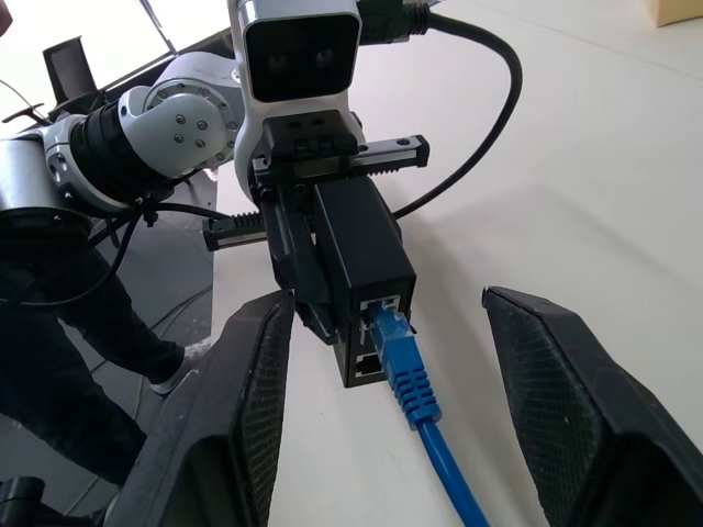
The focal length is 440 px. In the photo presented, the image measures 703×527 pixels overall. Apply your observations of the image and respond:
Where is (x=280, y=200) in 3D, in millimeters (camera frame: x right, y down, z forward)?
(-24, -23, 160)

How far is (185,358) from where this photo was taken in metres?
1.196

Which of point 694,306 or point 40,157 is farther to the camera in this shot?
point 40,157

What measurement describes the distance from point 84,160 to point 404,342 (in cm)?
23.3

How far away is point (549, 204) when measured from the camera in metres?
0.266

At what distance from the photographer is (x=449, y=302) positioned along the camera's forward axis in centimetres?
24.2

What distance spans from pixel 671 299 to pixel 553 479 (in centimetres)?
17.9

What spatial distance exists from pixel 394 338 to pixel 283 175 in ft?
0.269

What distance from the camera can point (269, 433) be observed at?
0.072 meters

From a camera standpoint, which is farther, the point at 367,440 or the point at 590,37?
the point at 590,37

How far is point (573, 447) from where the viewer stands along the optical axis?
64 millimetres

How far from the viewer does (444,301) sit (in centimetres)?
24.3

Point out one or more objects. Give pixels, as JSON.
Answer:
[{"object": "blue Ethernet cable", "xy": [423, 412]}]

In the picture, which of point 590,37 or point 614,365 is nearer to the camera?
point 614,365

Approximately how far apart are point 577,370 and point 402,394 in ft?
0.193

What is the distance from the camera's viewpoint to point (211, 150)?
10.20 inches

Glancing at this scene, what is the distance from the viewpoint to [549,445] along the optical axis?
0.232 feet

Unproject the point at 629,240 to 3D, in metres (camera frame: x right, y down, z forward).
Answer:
(0.153, -0.012, 0.231)
